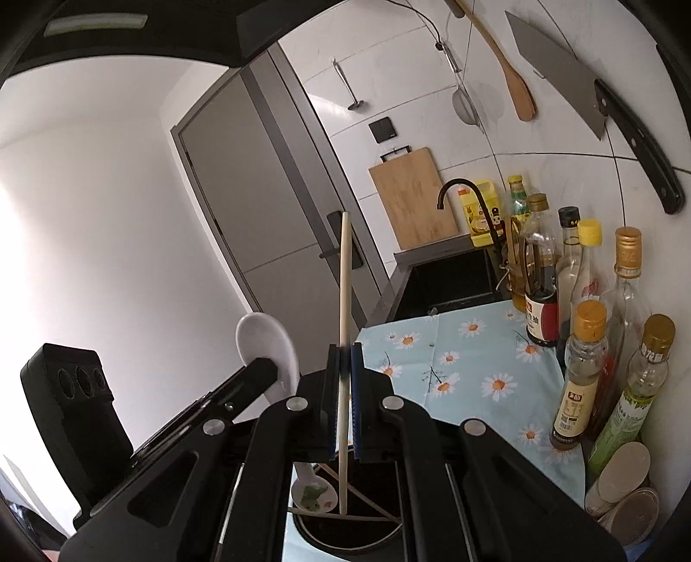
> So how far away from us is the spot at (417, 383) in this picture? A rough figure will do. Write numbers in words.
forty-six centimetres
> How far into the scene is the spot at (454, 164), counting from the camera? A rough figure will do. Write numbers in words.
eighty-six centimetres
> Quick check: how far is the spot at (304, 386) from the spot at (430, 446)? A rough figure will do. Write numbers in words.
five centimetres
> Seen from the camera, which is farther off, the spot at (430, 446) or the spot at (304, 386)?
the spot at (304, 386)
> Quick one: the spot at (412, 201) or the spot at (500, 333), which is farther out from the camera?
the spot at (412, 201)
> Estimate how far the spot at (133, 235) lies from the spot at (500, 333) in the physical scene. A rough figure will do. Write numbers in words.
one hundred sixty centimetres
